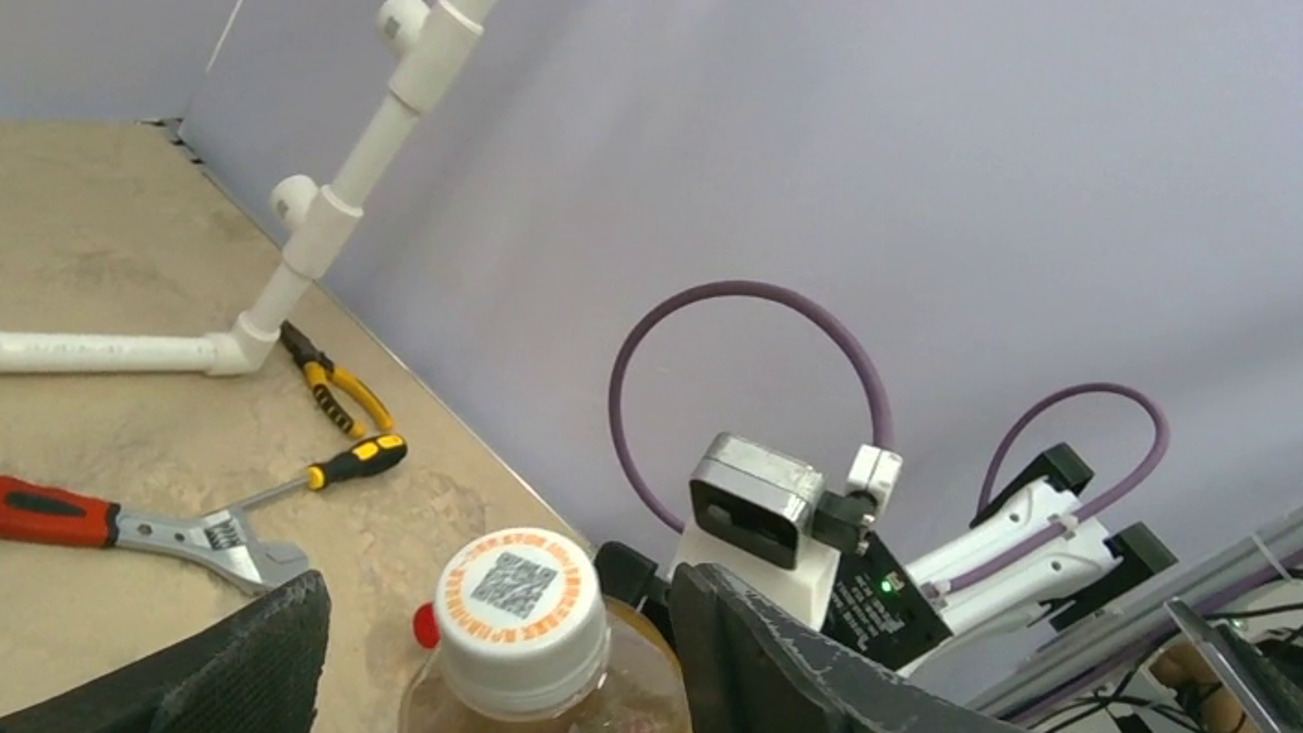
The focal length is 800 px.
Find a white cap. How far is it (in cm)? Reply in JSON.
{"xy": [519, 602], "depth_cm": 13.7}
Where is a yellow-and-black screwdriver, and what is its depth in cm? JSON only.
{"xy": [379, 451], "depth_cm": 65.2}
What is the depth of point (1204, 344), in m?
0.623
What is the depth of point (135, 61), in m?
0.763
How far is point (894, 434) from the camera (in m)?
0.728
